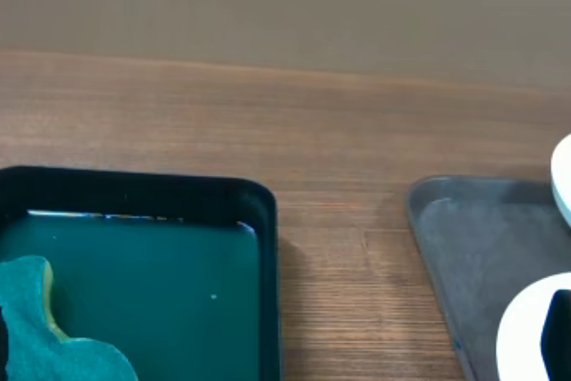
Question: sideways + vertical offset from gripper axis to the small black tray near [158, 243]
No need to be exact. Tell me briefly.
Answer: The gripper should go 7 cm left and 15 cm down.

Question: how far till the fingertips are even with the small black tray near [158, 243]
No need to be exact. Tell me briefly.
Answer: 21 cm.

